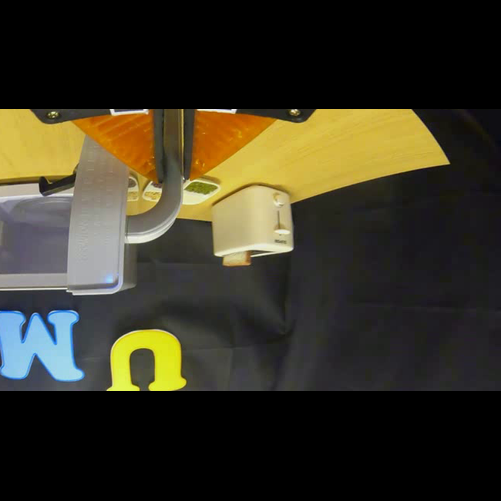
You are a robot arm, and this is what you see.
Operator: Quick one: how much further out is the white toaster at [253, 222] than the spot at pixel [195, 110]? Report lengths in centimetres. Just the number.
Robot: 46.0
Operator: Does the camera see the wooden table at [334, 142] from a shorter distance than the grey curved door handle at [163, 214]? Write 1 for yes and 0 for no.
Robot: 0
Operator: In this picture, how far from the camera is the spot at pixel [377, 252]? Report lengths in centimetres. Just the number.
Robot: 80.1
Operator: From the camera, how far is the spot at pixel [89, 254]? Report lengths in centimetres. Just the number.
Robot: 10.4
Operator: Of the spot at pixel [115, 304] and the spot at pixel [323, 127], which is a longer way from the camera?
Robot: spot at pixel [115, 304]
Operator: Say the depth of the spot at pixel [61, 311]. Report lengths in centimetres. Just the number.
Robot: 61.6
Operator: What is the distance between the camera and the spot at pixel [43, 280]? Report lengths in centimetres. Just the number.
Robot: 30.0
